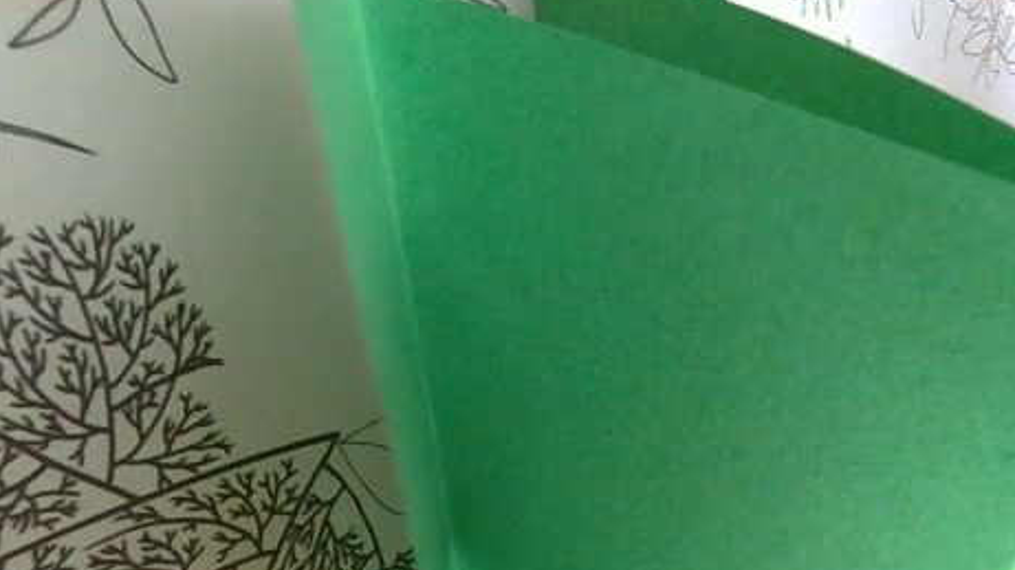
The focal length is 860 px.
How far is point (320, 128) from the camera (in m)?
0.087
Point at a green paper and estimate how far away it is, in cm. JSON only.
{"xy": [743, 329], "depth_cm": 8.3}
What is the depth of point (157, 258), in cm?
8.1
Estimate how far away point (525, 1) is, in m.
0.105
